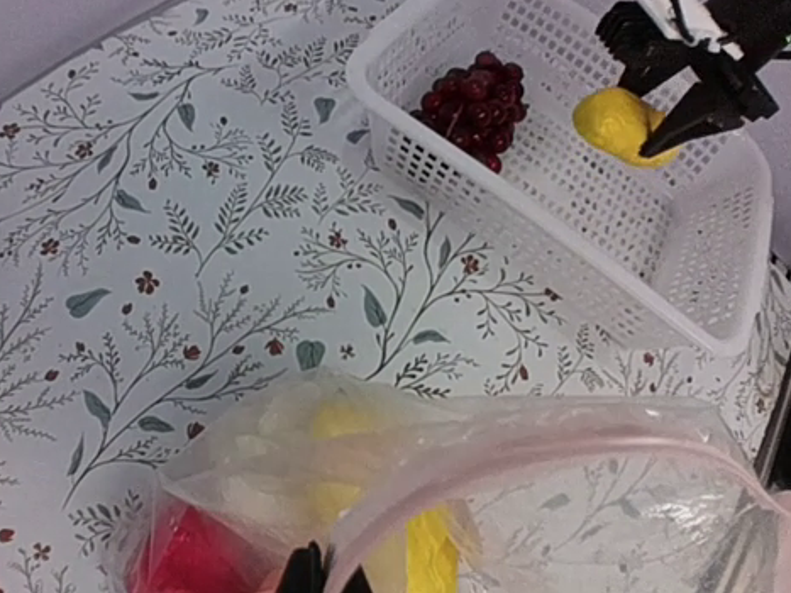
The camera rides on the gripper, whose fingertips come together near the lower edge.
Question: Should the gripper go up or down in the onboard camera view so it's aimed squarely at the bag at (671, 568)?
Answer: Down.

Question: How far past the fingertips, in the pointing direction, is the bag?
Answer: 16.6 centimeters.

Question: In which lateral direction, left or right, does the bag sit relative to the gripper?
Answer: Right.

